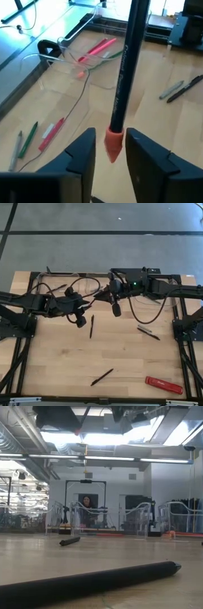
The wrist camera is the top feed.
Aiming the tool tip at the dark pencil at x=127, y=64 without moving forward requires 0.6cm right and 4.3cm up.
